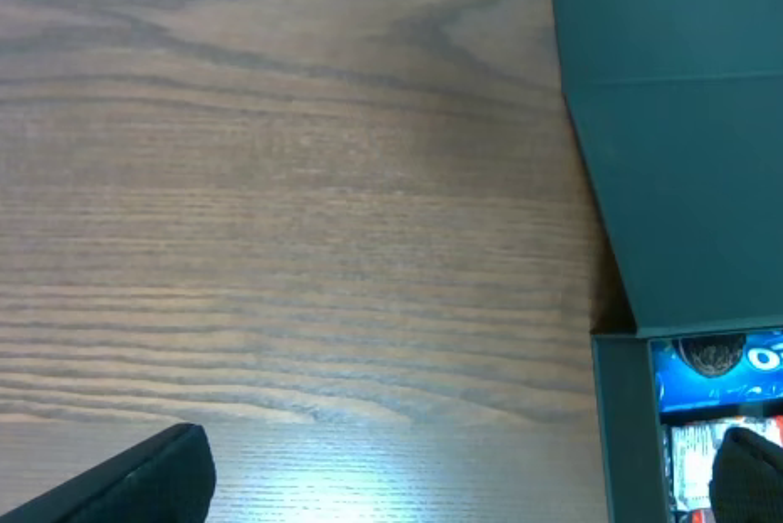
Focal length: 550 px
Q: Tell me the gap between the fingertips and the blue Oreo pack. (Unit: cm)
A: 25.7 centimetres.
